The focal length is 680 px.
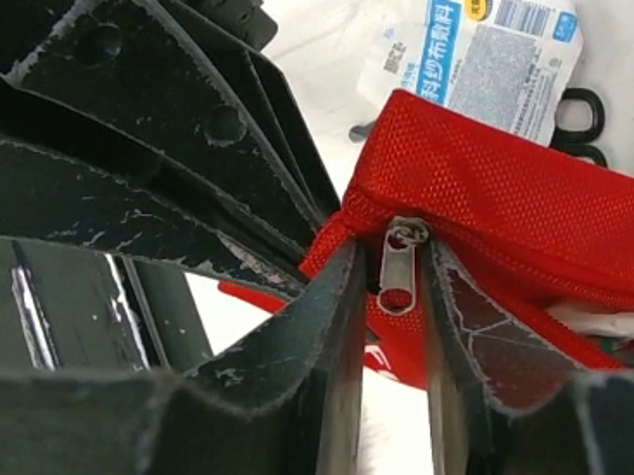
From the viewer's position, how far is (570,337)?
0.14 meters

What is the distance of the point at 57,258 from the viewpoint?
0.46 metres

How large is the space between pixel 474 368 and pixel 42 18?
0.249ft

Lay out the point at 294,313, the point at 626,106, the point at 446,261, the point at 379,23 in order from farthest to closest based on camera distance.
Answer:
the point at 379,23
the point at 626,106
the point at 446,261
the point at 294,313

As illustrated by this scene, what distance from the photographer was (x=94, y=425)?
0.115 feet

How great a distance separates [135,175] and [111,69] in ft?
0.09

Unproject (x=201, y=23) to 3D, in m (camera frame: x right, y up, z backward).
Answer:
(-0.023, 0.044, -0.138)

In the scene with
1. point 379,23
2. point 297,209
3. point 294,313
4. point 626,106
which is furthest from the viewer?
point 379,23

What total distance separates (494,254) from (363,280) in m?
0.03

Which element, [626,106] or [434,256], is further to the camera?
[626,106]

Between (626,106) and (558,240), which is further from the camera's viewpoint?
(626,106)

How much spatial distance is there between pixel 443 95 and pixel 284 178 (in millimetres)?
236

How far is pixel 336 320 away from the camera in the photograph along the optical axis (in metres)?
0.10

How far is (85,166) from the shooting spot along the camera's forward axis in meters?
0.12

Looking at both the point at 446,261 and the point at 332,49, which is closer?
the point at 446,261

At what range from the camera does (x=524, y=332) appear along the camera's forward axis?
91mm

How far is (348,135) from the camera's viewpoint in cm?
39.7

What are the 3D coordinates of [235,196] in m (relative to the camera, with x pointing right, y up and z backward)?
(-0.016, 0.009, -0.142)

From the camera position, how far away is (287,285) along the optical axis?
0.16 metres

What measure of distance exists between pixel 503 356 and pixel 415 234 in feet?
0.18

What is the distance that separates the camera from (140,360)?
0.44 meters

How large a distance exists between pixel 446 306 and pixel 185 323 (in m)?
0.35

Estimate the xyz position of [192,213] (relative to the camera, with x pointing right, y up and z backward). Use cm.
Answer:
(-2.5, 0.5, -14.2)
